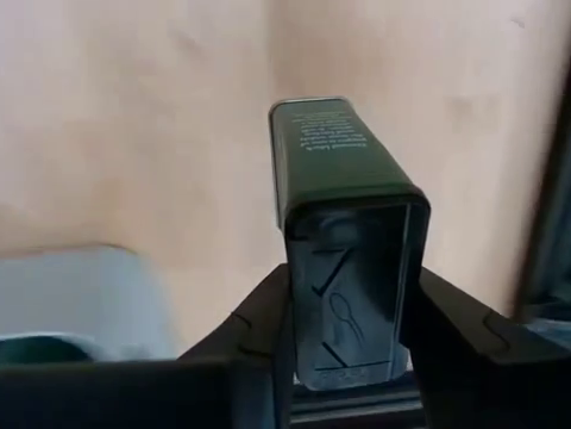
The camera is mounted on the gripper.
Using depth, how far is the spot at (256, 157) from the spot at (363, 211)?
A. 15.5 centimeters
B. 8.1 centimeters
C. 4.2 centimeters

A.

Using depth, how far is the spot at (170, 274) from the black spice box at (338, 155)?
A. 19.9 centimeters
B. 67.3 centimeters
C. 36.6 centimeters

A.

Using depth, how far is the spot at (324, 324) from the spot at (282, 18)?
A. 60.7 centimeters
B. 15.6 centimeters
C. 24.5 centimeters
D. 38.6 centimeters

B.

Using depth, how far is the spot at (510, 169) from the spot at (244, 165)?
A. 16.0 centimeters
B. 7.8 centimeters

A.

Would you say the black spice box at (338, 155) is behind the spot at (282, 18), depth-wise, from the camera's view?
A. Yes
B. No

B.

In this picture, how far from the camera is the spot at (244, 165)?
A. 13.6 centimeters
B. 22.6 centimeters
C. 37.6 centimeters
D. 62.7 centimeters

B.

